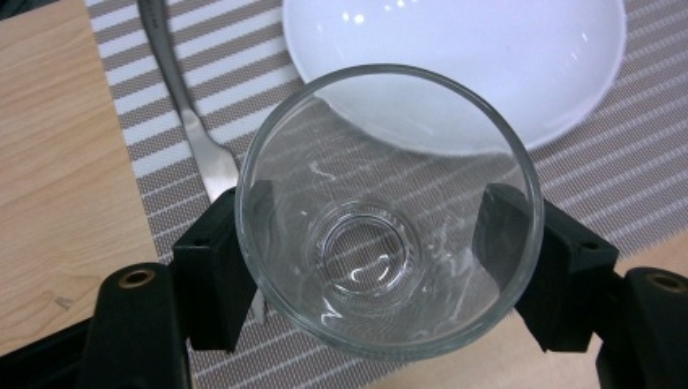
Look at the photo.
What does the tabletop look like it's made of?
It looks like light-coloured wood or a wood-grain laminate.
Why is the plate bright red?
It isn't red; it's white.
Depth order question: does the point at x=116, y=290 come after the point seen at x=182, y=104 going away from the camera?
no
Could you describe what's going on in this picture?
A black gripper has its two jaws on either side of an empty clear glass, seen from above. Beneath it is a striped placemat on a light wooden table, with a white plate and a metal utensil laid out on it.
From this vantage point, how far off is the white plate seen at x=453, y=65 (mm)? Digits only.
210
